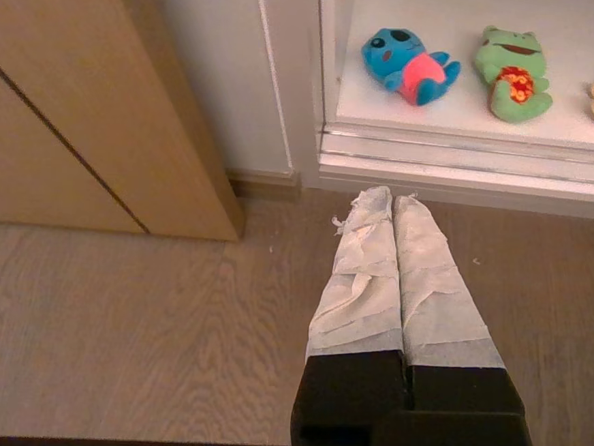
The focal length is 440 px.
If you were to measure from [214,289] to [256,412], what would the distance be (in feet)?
0.705

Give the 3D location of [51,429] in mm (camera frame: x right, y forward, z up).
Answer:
(-365, 700, -310)

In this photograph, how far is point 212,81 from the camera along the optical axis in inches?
23.62

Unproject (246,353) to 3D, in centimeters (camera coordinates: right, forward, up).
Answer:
(-8.0, 73.2, -21.3)

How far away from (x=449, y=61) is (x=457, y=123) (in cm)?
15.4

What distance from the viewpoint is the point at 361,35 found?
0.911 m

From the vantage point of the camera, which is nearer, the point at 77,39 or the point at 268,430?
the point at 77,39

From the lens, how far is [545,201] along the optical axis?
76.7 centimetres

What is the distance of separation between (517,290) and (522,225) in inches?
5.15

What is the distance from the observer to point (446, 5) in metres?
0.934

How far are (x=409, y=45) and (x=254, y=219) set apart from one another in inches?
16.63

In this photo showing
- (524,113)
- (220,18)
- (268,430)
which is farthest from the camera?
(524,113)

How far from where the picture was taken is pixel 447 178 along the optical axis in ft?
2.516

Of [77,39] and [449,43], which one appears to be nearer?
[77,39]

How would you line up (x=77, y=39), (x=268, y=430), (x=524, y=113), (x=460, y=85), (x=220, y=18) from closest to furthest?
(x=77, y=39) < (x=220, y=18) < (x=268, y=430) < (x=524, y=113) < (x=460, y=85)

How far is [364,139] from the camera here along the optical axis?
812 mm

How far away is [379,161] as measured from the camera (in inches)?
31.14

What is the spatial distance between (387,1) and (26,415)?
101.8cm

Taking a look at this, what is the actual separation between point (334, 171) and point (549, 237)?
41.8 cm

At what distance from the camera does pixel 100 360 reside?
29.45 inches

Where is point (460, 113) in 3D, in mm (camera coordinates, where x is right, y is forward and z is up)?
(308, 803, 206)

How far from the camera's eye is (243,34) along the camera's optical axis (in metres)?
0.522

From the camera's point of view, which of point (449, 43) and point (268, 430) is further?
point (449, 43)
